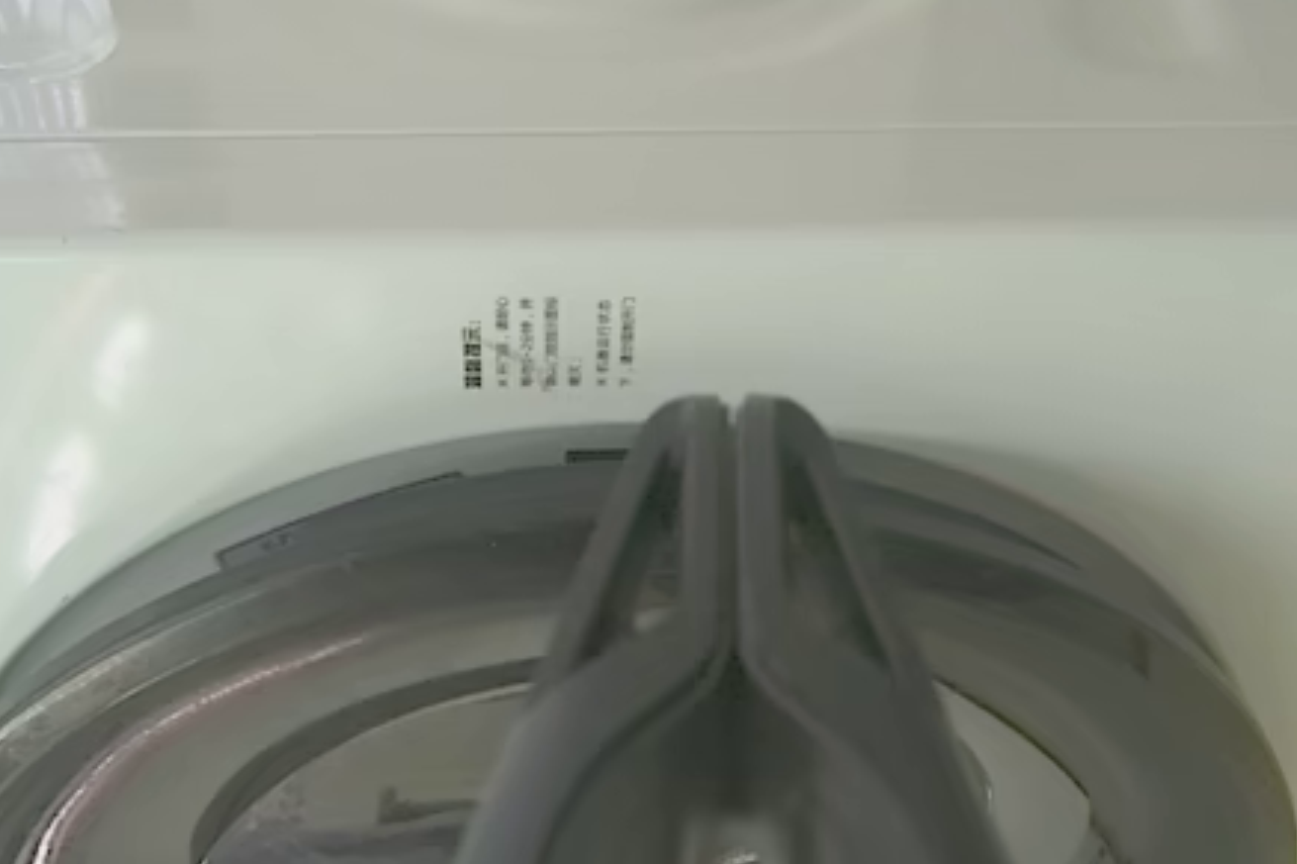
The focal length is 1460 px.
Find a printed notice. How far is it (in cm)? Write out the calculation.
Location: (541, 342)
Endpoints: (458, 344), (639, 344)
Apparent size = 639 - 458 = 181 px
True size: about 4.9 cm
Depth = focal length * true size / apparent size = 1460 * 4.9 / 181 = 39.5 cm
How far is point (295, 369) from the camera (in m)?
0.399
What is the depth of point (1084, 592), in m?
0.420
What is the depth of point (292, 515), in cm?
41.2
